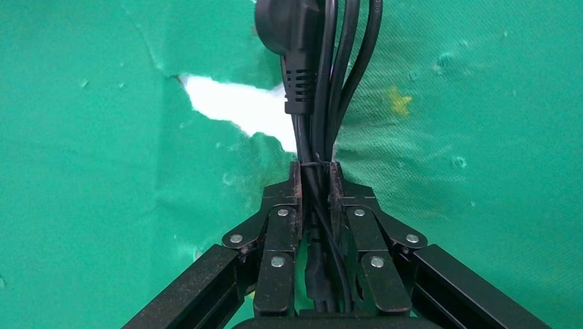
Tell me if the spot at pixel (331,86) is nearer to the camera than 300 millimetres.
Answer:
yep
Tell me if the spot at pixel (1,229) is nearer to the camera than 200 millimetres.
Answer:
nope
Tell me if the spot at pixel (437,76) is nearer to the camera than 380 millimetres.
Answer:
yep
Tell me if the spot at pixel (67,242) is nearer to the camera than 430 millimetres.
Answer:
yep
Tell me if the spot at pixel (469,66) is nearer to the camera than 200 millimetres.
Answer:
yep
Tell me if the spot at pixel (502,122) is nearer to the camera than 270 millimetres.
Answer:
yep
